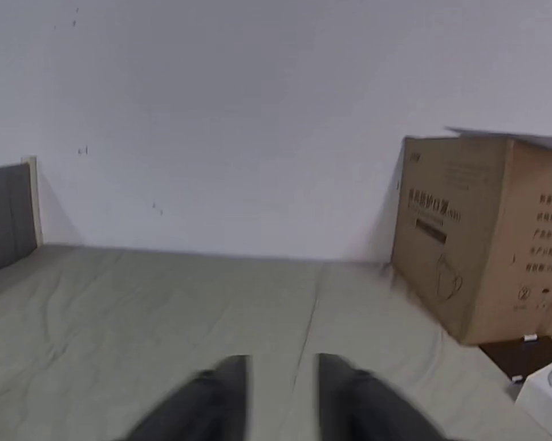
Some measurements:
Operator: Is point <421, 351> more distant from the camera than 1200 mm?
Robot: nope
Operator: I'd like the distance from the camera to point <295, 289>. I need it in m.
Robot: 0.953 m
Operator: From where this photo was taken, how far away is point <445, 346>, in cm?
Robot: 66.0 cm
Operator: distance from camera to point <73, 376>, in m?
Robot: 0.481 m
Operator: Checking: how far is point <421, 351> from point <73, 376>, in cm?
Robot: 72.5 cm
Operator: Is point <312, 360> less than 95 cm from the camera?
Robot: yep
